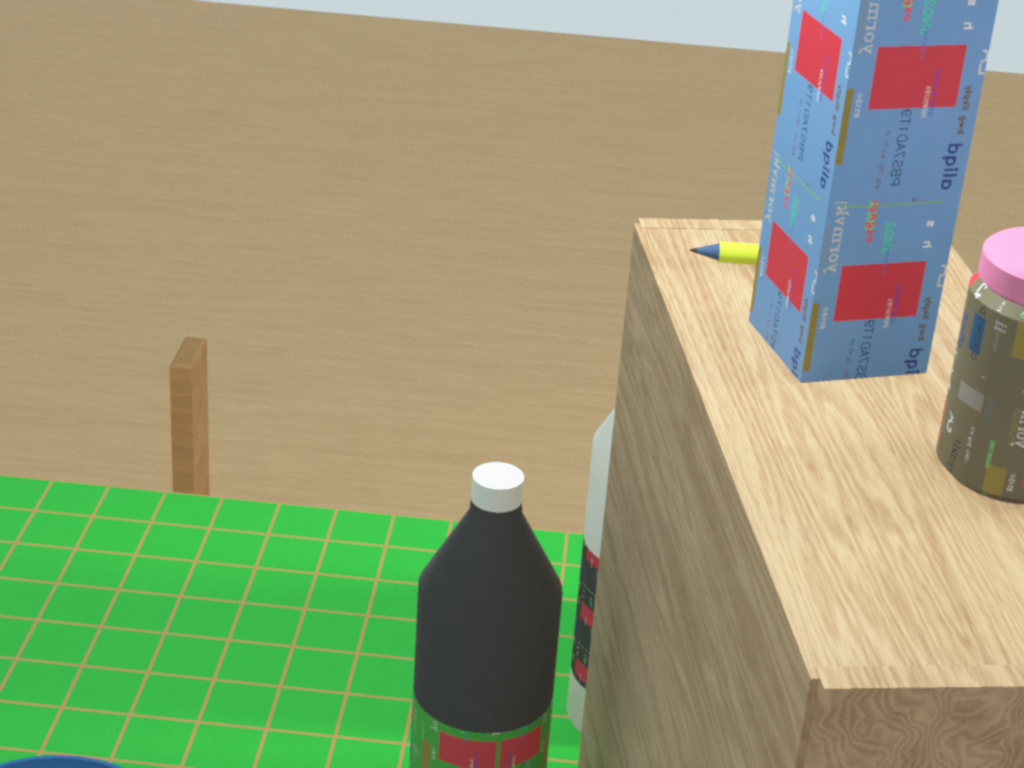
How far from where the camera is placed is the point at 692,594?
0.927m

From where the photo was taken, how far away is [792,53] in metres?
0.909

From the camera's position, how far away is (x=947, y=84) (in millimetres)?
868

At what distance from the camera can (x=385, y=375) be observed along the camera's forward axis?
3.585 m

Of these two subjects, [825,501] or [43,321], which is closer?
[825,501]

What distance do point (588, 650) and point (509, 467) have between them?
0.937 feet

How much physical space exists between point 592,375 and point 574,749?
7.597 feet

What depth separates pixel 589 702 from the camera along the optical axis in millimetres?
1245

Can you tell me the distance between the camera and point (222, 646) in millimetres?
1425

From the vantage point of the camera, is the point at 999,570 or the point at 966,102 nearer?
the point at 999,570

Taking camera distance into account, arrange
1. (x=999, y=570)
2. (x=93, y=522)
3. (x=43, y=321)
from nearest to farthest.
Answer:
1. (x=999, y=570)
2. (x=93, y=522)
3. (x=43, y=321)

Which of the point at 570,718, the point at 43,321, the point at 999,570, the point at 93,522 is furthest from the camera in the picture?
the point at 43,321

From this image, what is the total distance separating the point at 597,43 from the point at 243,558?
4.158 m

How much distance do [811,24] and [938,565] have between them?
0.271 m

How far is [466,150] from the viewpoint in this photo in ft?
15.295

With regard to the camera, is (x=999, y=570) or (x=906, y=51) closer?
(x=999, y=570)

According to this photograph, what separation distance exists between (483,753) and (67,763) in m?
0.296

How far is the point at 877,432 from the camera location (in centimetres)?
89.0

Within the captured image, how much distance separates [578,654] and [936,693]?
641 millimetres

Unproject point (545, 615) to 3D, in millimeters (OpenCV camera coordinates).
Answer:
(20, 137, 1090)

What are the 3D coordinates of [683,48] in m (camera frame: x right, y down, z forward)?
(0.514, -1.005, 5.506)

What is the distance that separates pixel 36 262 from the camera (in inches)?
154.70

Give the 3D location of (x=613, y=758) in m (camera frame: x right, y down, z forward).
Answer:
(0.064, 0.234, 1.150)
